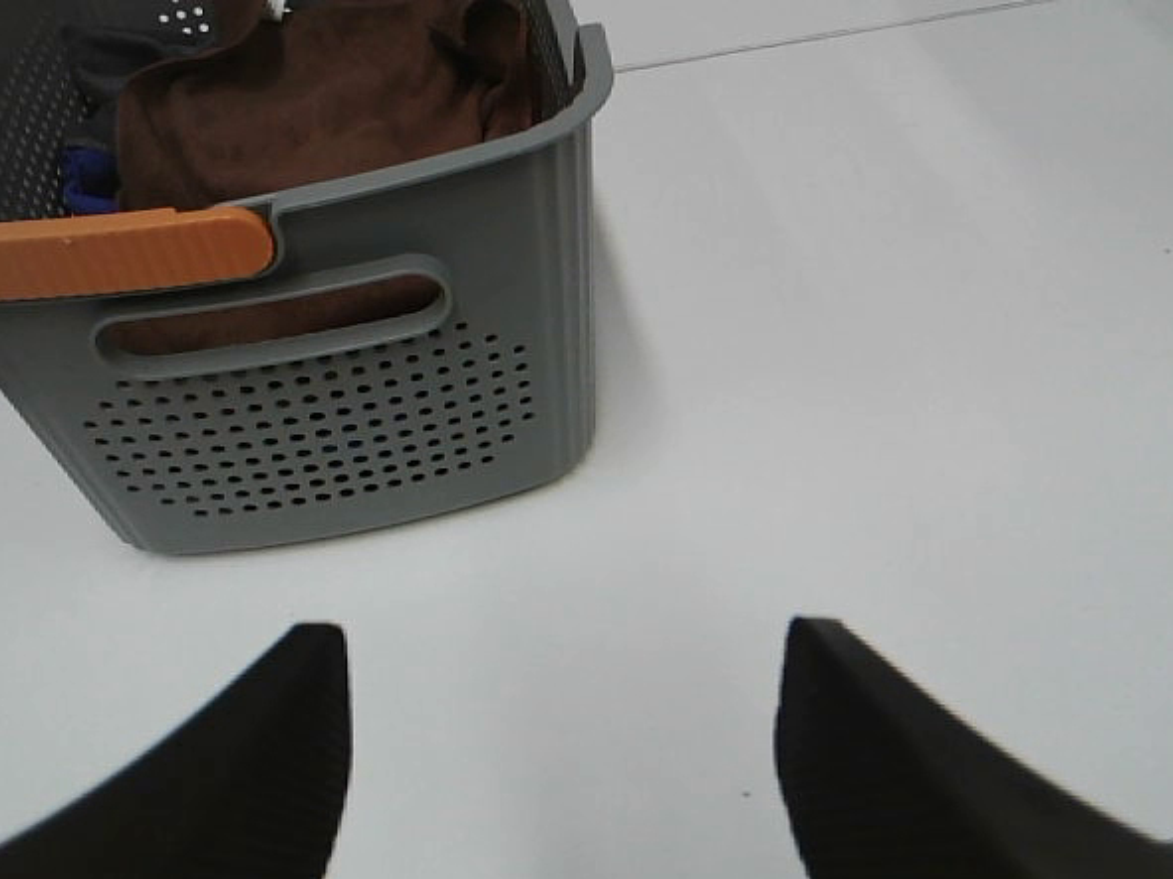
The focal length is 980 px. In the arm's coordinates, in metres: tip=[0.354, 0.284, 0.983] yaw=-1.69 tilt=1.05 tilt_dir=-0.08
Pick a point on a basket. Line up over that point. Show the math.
Basket: pixel (451, 405)
Spot straight below the gripper: below the image
Error right in the image ≈ -0.052 m
Error up in the image ≈ 0.210 m
Image right, in the arm's axes = (cos(yaw), sin(yaw)) = (cos(-1.69), sin(-1.69)) = (-0.119, -0.993)
Image up, in the arm's axes = (-sin(yaw), cos(yaw)) = (0.993, -0.119)
Move = error right * image right + error up * image up = -0.052 * (-0.119, -0.993) + 0.210 * (0.993, -0.119) = (0.215, 0.027) m
New position = tip + move = (0.354, 0.284) + (0.215, 0.027) = (0.569, 0.311) m
Distance to move = sqrt(0.215^2 + 0.027^2) = 0.217 m
Lined up already (within 0.02 m)? 0.217 >= 0.02, so no
